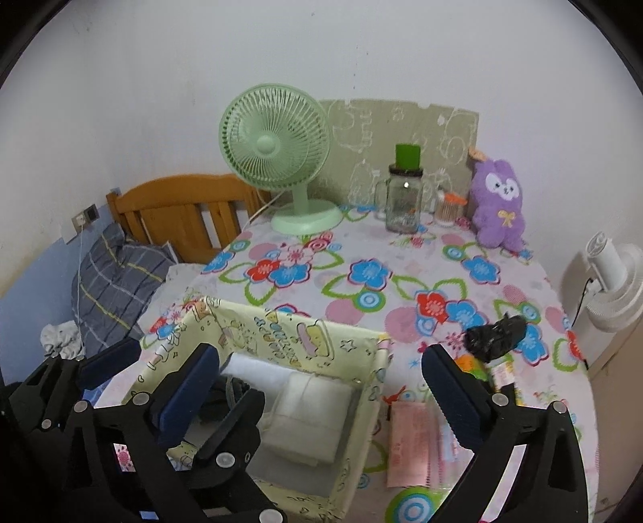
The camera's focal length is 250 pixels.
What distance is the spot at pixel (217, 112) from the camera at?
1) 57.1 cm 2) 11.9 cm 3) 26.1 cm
1) 57.1 cm
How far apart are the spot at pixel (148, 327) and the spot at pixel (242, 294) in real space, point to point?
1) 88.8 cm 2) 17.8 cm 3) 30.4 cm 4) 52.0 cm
3) 30.4 cm
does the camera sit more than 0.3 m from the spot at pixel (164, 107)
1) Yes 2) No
1) Yes
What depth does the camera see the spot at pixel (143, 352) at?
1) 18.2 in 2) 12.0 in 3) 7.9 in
2) 12.0 in
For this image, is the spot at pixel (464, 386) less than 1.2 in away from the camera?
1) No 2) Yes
1) No
